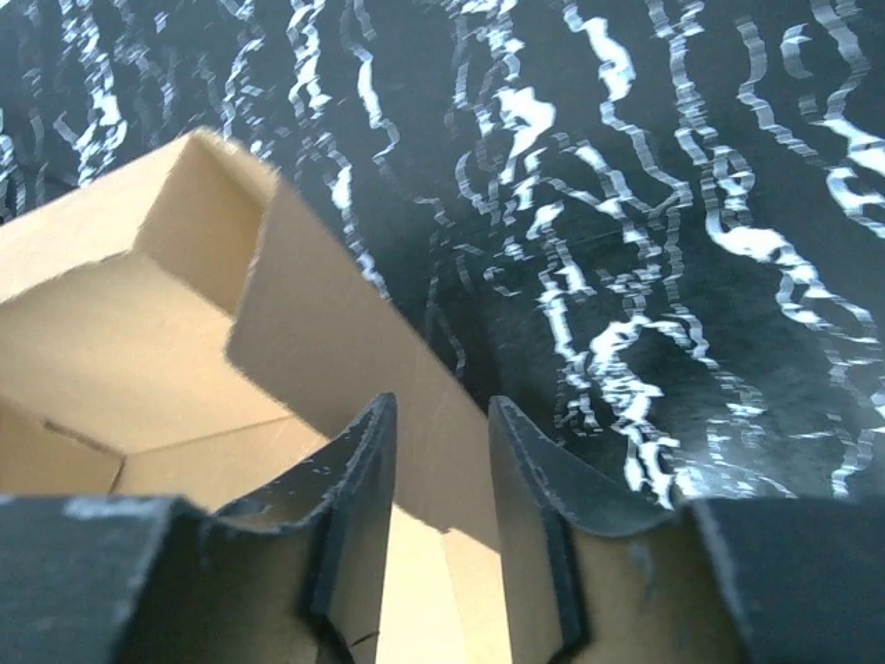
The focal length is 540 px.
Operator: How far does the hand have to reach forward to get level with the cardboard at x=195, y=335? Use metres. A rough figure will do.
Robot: About 0.10 metres, forward only.
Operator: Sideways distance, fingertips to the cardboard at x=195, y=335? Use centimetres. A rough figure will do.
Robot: 13 centimetres to the left to line up with the cardboard at x=195, y=335.
